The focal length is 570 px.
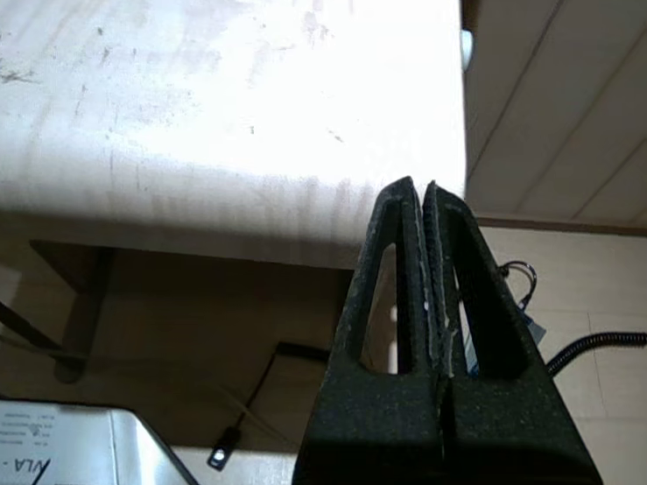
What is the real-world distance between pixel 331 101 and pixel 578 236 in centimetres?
104.5

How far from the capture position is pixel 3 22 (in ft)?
1.137

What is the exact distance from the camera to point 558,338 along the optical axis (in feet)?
3.679

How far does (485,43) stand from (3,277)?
3.169 ft

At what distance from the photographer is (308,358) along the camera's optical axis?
1054 mm

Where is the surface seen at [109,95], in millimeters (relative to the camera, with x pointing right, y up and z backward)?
(-120, 82, -324)

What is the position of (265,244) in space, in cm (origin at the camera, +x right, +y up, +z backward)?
(-3.2, -0.1, -31.7)

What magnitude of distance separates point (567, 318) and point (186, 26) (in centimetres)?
102.2

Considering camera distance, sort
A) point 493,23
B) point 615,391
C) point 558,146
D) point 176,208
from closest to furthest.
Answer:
point 176,208, point 493,23, point 558,146, point 615,391

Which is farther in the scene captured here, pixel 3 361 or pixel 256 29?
pixel 3 361

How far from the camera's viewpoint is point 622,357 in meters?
1.109

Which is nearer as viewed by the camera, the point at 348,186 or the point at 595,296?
the point at 348,186

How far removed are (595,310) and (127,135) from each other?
108.5cm

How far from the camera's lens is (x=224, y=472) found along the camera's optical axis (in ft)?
3.206

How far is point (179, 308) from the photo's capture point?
1.099 m

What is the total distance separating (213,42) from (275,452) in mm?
804

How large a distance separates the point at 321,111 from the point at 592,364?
0.999 meters

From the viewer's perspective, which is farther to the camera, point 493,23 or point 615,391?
point 615,391

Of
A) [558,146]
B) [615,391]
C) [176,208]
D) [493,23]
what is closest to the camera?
[176,208]

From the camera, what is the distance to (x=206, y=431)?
1011 mm

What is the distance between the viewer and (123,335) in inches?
42.50

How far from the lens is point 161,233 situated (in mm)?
320

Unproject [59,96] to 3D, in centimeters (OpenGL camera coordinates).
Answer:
(-14.6, 8.1, -32.2)
